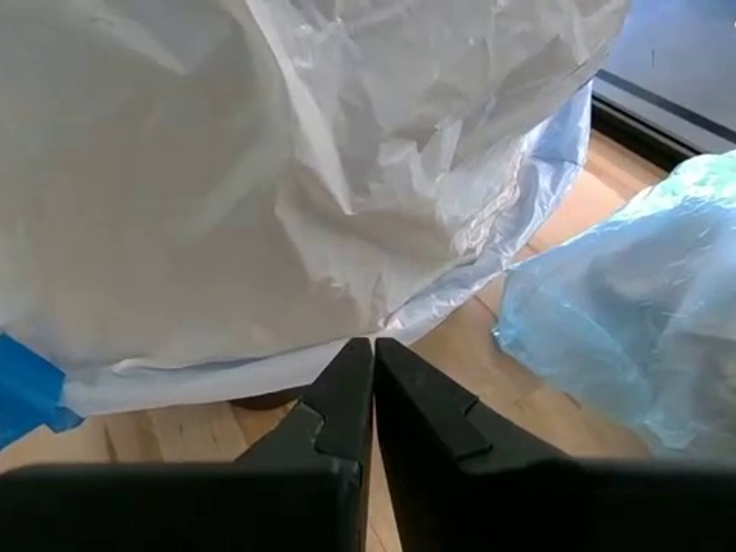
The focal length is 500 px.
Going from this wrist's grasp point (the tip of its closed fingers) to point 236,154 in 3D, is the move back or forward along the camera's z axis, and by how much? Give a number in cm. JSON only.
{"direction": "forward", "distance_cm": 2.4}

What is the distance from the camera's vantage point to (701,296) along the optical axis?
0.231m

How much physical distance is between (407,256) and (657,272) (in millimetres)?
143

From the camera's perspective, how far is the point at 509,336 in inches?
12.39

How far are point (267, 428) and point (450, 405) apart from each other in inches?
8.95

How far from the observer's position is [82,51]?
11.2cm

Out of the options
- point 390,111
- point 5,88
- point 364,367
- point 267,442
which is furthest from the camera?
point 390,111

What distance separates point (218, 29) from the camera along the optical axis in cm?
11.6

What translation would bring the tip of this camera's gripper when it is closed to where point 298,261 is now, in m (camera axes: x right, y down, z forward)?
(-0.024, -0.023, 0.045)

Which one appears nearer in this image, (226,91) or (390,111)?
(226,91)

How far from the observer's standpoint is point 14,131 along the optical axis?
12.1 centimetres

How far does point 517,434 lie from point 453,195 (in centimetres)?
13.0

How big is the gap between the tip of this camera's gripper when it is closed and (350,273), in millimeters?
64

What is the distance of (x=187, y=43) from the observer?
117 millimetres

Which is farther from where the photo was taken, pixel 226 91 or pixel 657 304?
pixel 657 304

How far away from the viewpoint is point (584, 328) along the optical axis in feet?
0.895

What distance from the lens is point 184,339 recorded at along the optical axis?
6.51 inches

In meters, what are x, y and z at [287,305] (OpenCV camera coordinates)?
(-0.028, 0.010, 0.167)

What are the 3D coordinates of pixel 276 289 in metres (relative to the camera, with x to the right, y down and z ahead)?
(-0.030, 0.004, 0.161)

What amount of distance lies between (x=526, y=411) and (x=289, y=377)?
6.40 inches

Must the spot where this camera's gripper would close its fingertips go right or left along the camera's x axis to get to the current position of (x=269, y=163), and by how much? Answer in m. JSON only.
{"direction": "left", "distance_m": 0.029}

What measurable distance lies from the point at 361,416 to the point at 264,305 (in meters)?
0.102

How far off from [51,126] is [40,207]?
2.5cm

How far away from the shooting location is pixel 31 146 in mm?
124

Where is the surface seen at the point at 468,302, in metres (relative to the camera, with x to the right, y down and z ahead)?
(0.067, 0.018, 0.342)

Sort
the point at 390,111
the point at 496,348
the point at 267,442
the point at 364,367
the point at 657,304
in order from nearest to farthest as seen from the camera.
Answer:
the point at 267,442, the point at 364,367, the point at 390,111, the point at 657,304, the point at 496,348

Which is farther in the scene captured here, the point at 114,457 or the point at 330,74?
the point at 114,457
